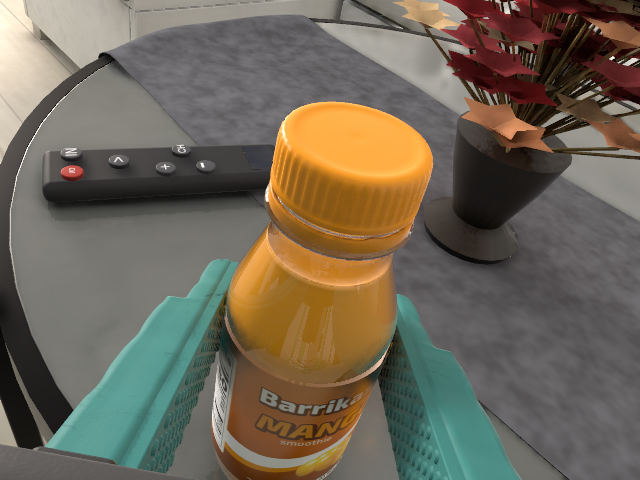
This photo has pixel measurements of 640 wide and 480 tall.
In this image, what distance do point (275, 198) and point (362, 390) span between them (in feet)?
0.233

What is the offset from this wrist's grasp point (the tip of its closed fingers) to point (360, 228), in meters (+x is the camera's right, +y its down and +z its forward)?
(0.015, -0.028, -0.080)

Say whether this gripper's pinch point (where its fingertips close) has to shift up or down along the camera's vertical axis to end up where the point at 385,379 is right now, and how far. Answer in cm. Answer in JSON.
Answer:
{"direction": "down", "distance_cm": 2.0}

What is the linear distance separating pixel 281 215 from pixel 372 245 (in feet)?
0.079

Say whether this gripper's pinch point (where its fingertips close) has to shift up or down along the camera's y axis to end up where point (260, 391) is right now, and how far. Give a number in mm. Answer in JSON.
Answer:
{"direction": "down", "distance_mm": 21}

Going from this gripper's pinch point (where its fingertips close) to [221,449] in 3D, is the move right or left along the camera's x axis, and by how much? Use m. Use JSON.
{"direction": "left", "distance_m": 0.032}

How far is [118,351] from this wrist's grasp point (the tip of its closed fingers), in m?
0.128

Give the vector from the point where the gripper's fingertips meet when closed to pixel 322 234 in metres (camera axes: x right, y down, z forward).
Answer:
(0.006, -0.027, -0.078)

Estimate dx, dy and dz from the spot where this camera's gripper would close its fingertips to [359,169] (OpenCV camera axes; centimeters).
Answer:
(1.4, -4.2, -8.4)

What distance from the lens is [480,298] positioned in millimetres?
361

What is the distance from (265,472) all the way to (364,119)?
130mm

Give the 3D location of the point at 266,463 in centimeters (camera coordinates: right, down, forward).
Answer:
(-1.9, 7.9, 18.7)

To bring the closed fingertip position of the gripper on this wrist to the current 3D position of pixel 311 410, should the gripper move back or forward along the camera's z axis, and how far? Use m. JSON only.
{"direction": "back", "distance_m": 0.044}

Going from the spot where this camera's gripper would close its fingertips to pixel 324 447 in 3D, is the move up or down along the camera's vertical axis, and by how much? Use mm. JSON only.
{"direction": "down", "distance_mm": 46}

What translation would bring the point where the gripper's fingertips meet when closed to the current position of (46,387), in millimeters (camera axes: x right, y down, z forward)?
(-127, 45, 49)

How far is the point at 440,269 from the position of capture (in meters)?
0.376

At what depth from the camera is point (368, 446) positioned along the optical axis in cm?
26.5

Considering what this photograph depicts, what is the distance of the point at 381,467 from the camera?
0.258 m

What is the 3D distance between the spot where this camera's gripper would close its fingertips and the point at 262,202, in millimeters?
198

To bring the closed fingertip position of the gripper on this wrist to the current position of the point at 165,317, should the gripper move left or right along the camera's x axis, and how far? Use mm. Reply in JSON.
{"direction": "left", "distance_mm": 36}
